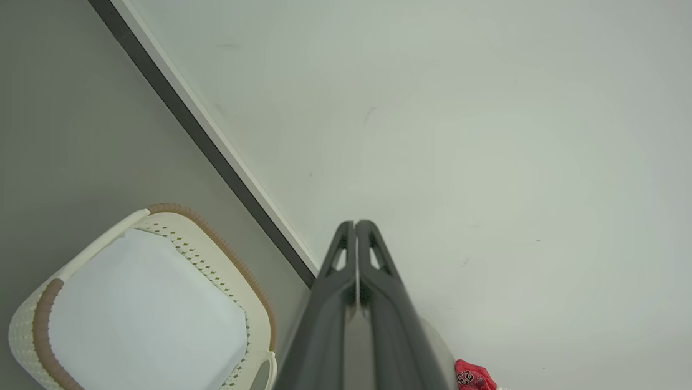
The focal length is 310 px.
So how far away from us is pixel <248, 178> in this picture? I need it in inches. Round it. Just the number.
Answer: 27
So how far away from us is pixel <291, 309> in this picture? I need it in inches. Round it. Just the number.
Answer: 31
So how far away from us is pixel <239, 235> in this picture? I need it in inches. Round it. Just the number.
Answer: 28
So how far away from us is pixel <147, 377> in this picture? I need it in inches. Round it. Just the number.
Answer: 15
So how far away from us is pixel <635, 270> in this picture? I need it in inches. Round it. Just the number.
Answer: 26
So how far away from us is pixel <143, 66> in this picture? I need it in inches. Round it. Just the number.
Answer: 23
